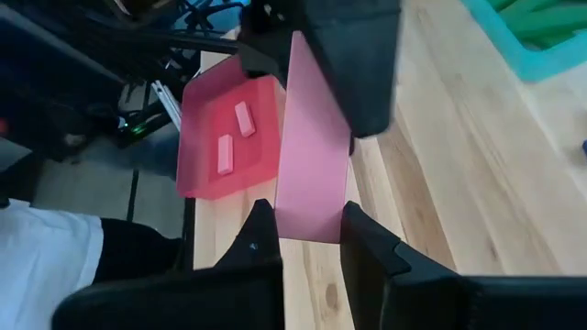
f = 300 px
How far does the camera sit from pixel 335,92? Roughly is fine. Approximately 10 cm
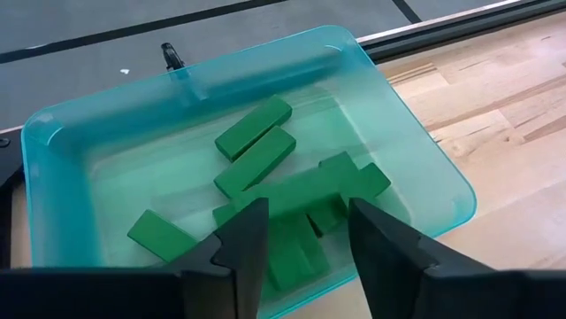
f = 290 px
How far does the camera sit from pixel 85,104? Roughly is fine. Approximately 21 cm
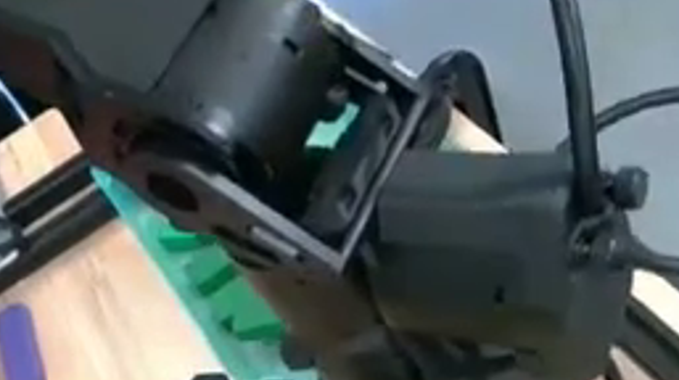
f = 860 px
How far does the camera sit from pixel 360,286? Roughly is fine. Approximately 28 cm
